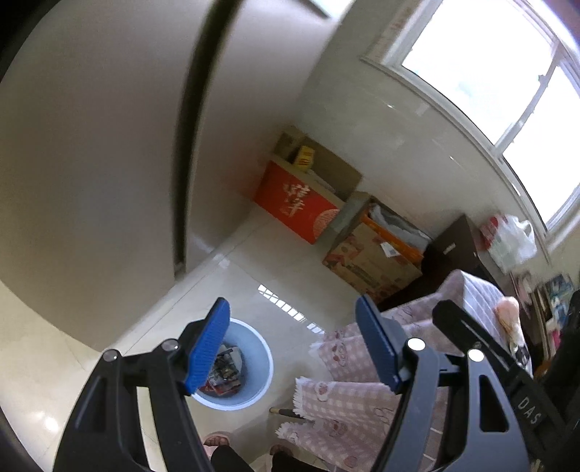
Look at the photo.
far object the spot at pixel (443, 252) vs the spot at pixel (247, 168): the spot at pixel (443, 252)
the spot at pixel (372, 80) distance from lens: 77.9 cm
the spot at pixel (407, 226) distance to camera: 94.8 cm
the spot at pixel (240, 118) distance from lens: 47.1 cm
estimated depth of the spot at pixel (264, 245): 108.2 cm
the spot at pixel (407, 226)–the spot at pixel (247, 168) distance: 75.1 cm
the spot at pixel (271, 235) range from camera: 114.1 cm
